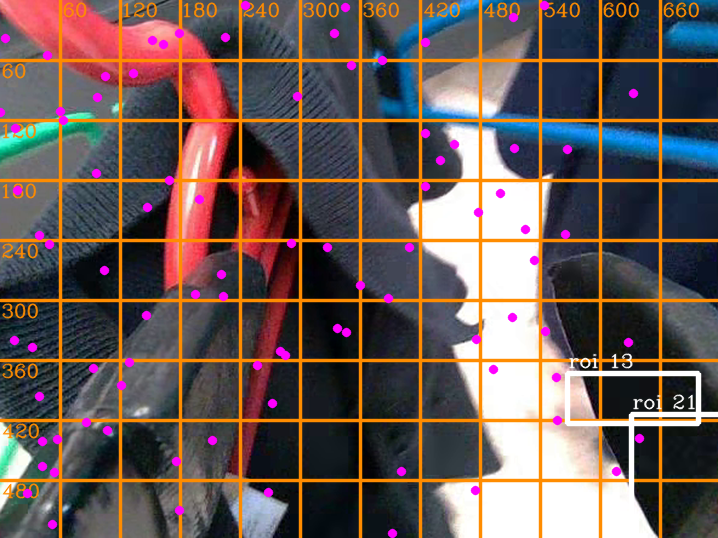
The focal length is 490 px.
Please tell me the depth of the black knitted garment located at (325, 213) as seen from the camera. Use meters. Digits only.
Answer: 0.104
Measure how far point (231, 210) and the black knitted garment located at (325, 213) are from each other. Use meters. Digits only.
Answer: 0.021
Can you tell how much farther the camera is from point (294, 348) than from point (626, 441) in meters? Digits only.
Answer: 0.055
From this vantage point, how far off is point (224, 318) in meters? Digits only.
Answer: 0.071
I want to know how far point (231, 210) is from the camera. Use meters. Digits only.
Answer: 0.107
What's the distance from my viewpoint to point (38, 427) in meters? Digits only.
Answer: 0.089
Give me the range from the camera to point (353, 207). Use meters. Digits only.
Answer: 0.107
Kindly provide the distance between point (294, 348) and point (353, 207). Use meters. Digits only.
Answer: 0.048
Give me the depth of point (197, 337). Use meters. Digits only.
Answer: 0.065
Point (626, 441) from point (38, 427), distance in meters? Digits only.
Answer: 0.103
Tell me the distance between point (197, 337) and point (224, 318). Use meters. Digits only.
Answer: 0.007
